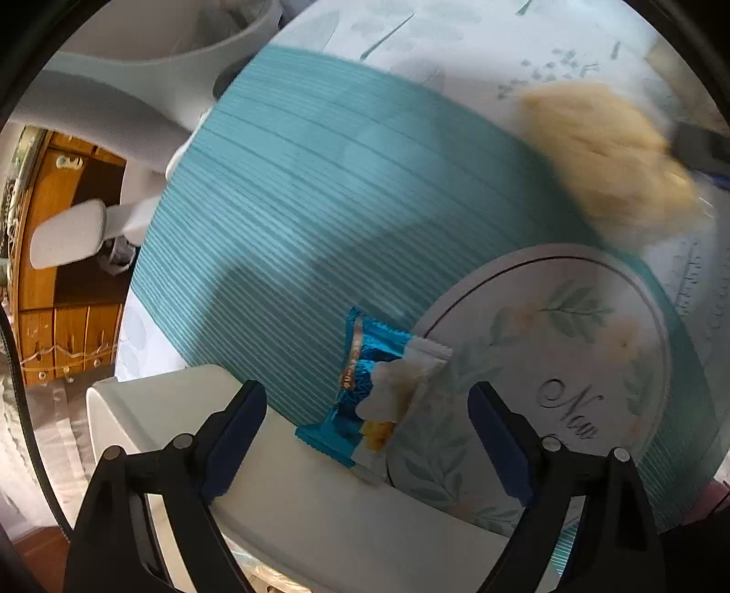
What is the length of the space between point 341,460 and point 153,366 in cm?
17.0

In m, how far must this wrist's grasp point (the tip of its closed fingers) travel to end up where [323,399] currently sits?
0.028

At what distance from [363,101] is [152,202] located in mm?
254

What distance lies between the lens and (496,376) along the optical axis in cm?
12.4

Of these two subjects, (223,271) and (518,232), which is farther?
(223,271)

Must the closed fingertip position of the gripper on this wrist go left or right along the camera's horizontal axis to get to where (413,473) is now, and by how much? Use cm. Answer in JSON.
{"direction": "right", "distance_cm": 2.8}

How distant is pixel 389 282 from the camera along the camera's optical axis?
0.428 feet

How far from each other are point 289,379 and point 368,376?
0.056 metres

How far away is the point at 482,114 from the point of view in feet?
0.365

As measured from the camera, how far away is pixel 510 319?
120 millimetres

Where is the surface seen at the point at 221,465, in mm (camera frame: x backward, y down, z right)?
(-69, 48, -44)

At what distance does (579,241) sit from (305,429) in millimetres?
162

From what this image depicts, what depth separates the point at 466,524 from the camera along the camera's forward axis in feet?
0.412

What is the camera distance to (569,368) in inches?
4.48

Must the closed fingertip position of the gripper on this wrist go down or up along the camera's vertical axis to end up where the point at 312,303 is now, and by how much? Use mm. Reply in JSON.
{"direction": "up", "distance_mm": 38}

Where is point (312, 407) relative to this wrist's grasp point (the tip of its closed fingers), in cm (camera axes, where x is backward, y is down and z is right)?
(-1.5, 1.9, -2.7)

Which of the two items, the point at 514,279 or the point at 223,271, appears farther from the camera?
the point at 223,271

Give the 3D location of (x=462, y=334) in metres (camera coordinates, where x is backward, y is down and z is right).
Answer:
(-0.126, 0.012, 0.047)

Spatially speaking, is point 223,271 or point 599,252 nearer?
point 599,252

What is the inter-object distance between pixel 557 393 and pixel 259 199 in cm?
19.3

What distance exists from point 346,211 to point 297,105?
80 mm

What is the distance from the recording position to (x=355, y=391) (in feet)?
0.368

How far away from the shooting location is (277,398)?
150mm

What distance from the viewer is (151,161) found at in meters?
0.211

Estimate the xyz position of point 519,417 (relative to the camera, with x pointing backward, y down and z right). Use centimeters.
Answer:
(-8.0, 3.7, 5.3)
